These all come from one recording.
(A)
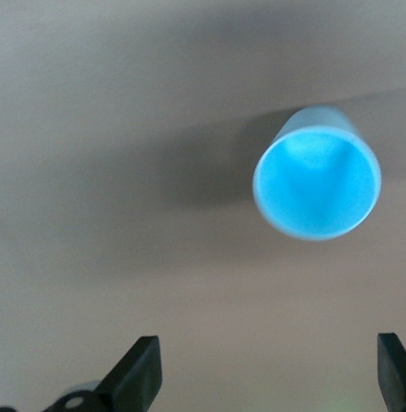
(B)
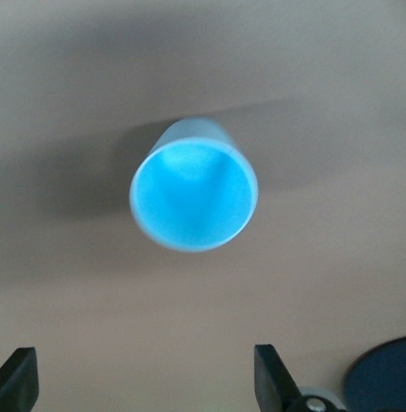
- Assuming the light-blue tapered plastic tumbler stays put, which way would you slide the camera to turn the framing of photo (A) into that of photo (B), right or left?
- Right
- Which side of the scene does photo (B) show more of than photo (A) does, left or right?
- Right
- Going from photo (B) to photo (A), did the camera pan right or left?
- Left
